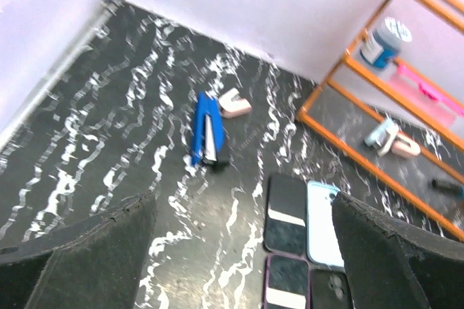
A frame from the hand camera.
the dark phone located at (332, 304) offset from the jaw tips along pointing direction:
4.1 centimeters
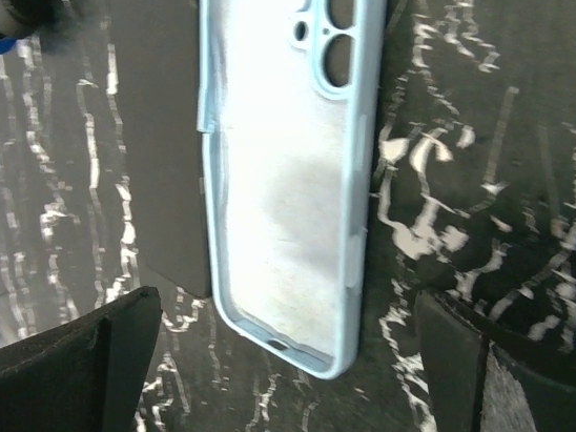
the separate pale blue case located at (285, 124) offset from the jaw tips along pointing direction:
6.0 centimeters
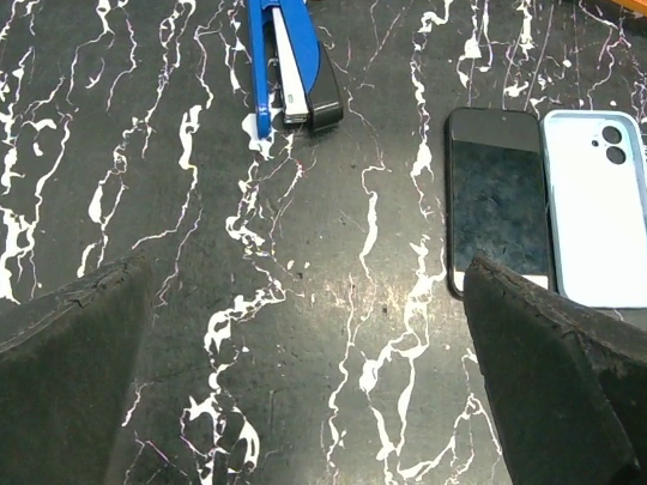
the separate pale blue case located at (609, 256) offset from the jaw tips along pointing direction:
12.8 centimeters
